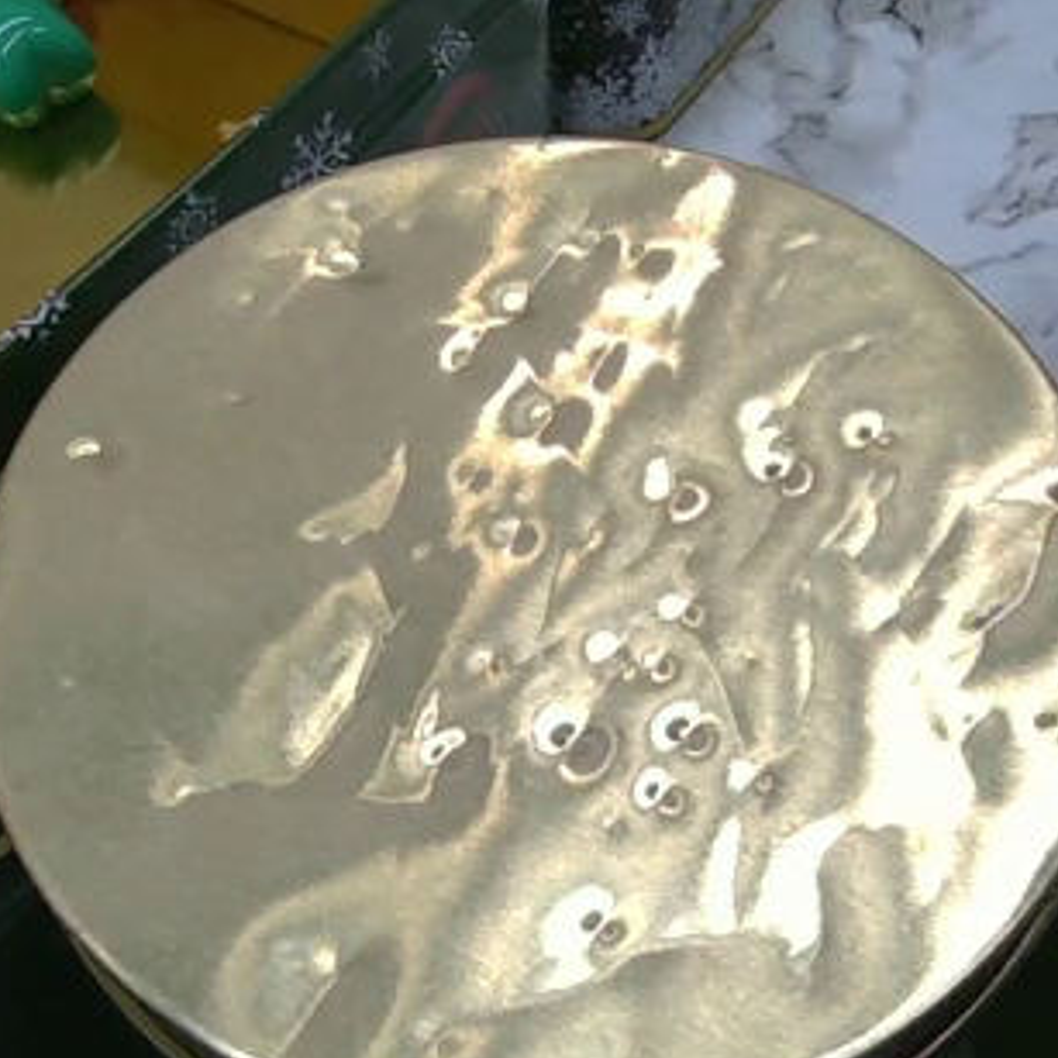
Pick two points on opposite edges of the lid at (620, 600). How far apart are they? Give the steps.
Real size ≈ 7.9 cm
Endpoints: (115, 994), (991, 313)
Size in pixels = √((991 - 115)² + (994 - 313)²) = 1110 px
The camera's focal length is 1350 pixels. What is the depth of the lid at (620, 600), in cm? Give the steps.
Depth = focal length · real size / size in pixels = 1350 · 7.9 / 1110 = 9.6 cm
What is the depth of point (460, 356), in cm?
10.2
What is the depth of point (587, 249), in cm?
10.8
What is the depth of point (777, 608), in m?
0.092
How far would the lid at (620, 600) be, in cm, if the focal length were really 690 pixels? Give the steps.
Depth = focal length · real size / size in pixels = 690 · 7.9 / 1110 = 4.9 cm
